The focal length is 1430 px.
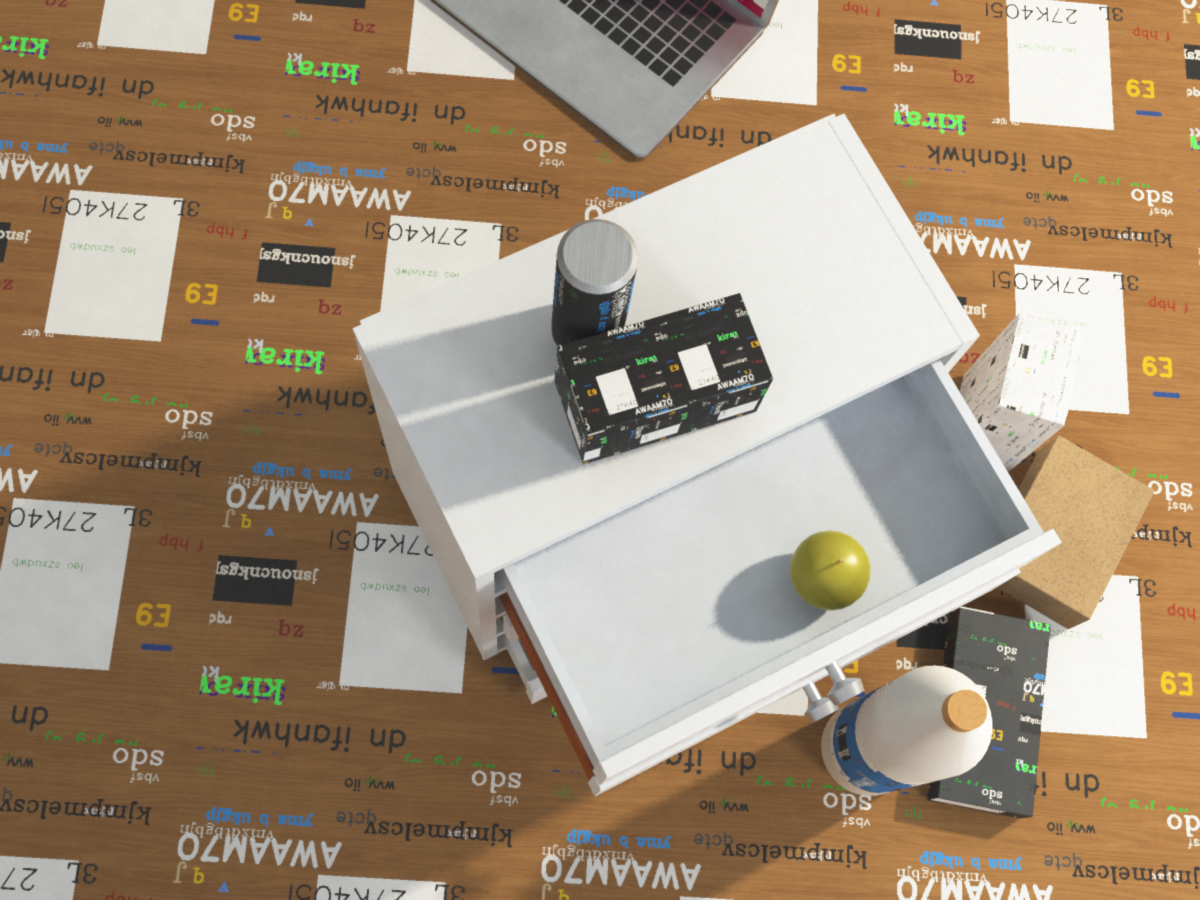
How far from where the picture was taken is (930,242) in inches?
59.66

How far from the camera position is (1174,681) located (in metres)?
1.39

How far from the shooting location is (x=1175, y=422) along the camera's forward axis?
57.99 inches

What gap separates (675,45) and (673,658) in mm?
761

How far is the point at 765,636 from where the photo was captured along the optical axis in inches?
42.74

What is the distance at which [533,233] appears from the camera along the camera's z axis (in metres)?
1.49

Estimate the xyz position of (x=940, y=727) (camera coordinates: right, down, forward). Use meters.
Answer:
(0.257, 0.209, 1.082)

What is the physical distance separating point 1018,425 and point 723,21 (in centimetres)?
56.8

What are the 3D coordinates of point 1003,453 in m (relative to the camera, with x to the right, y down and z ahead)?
(0.390, 0.003, 1.387)

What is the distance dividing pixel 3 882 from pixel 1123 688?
105.5 cm

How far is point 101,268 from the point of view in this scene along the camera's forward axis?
1450 mm

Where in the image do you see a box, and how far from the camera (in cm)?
[1084,526], 137.5 cm

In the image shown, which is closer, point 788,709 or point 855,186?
point 855,186

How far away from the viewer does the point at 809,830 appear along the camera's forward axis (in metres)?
1.33

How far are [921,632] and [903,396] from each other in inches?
13.20

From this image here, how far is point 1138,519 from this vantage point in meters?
1.38

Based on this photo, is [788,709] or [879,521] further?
[788,709]
